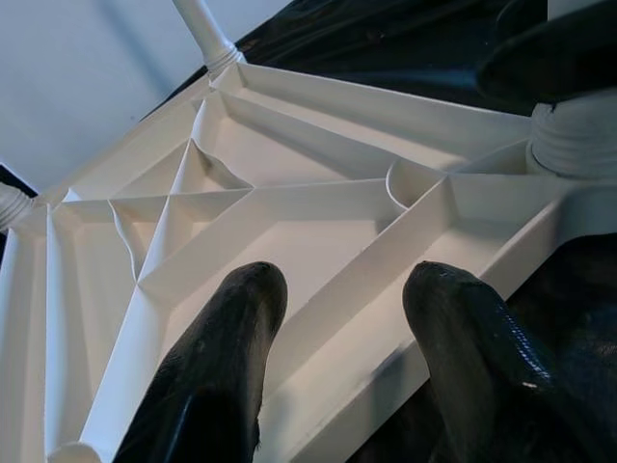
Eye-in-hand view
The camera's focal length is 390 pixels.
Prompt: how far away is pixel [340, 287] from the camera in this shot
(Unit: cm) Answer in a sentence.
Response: From where the picture was taken, pixel [340, 287] is about 14.1 cm away.

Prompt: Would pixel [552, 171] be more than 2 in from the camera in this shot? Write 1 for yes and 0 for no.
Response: 1

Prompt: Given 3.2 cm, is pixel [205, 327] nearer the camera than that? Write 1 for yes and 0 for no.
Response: 0

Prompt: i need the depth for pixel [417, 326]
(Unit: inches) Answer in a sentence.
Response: Along the camera's viewing axis, pixel [417, 326] is 3.9 in out.

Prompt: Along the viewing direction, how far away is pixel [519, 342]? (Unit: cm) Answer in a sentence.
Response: In this image, the depth of pixel [519, 342] is roughly 6.3 cm.

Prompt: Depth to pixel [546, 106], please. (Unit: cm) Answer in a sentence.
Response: The camera is separated from pixel [546, 106] by 11.9 cm.

